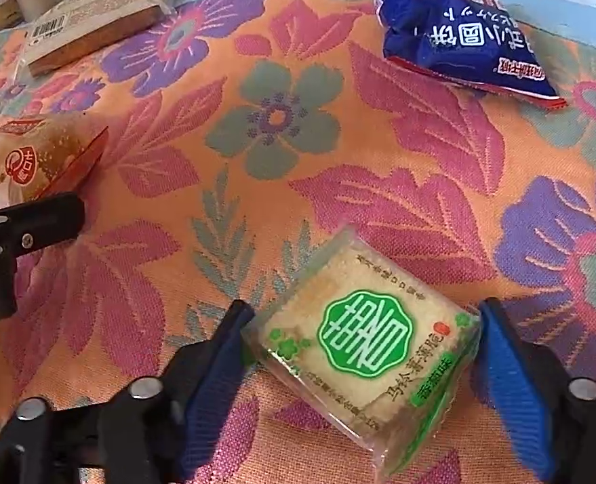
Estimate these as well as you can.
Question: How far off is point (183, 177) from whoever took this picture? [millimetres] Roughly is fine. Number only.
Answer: 169

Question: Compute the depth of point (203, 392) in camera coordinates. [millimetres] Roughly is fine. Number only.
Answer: 84

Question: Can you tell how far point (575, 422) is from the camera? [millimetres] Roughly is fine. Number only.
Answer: 61

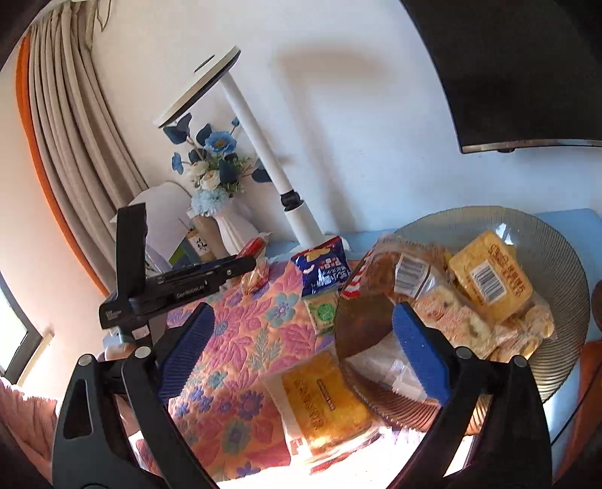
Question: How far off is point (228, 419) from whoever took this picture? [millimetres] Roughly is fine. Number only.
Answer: 227

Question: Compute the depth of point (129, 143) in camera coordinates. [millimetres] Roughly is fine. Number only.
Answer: 697

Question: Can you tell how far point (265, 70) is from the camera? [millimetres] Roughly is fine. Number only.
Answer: 338

